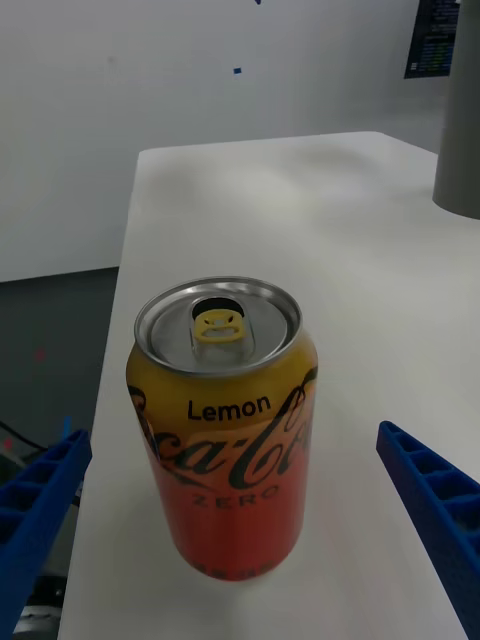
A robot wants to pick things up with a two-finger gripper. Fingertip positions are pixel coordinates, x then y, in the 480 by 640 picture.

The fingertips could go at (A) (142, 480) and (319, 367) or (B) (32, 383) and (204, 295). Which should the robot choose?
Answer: A

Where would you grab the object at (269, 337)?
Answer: [[104, 402], [342, 385]]

